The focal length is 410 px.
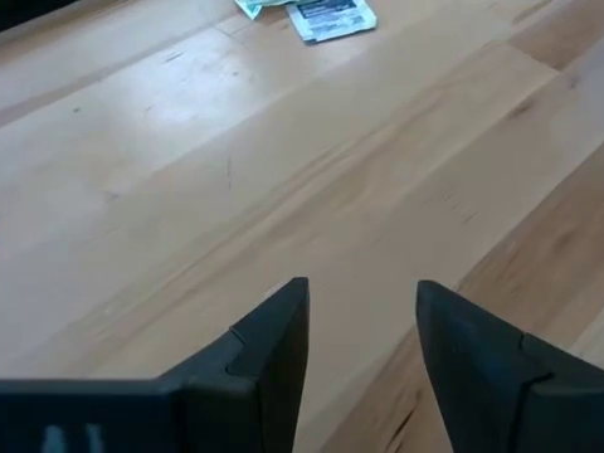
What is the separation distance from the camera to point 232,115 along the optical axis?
0.730 ft

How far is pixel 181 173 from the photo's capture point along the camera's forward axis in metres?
0.203

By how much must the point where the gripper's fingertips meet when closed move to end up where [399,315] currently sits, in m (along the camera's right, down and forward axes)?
(0.019, 0.013, 0.044)

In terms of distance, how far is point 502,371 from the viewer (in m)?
0.062

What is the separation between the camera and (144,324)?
0.529ft

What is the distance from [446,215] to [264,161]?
90mm

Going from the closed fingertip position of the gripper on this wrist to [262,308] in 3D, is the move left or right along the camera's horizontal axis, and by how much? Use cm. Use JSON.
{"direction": "left", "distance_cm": 2.6}

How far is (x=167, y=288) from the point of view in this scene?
0.169 meters

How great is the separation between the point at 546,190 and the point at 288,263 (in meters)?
0.121

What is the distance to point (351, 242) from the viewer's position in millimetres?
172

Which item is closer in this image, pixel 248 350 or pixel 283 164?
pixel 248 350

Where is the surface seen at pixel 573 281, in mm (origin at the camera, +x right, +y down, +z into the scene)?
(107, 22, 152)

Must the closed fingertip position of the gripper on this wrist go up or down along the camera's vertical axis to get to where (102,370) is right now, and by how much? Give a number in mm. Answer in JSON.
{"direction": "down", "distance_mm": 32}

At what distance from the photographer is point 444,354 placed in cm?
8.4

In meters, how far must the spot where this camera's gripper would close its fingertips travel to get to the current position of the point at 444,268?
0.066

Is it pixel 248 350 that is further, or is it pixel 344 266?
pixel 344 266

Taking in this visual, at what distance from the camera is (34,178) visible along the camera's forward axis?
0.210 metres

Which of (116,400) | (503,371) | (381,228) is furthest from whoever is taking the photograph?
(381,228)

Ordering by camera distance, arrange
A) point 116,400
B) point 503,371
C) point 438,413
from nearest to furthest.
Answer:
point 116,400, point 503,371, point 438,413

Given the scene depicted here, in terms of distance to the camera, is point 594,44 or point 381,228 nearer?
point 381,228

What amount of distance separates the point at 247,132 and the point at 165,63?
3.30 inches

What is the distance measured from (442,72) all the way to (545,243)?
0.385 ft

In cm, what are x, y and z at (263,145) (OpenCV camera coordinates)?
(-1.9, -4.1, 20.8)

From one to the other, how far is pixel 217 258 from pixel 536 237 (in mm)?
135

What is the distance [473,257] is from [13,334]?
184 millimetres

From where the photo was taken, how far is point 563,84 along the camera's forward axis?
0.700 ft

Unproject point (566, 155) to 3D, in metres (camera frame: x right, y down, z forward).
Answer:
(0.128, -0.034, 0.187)
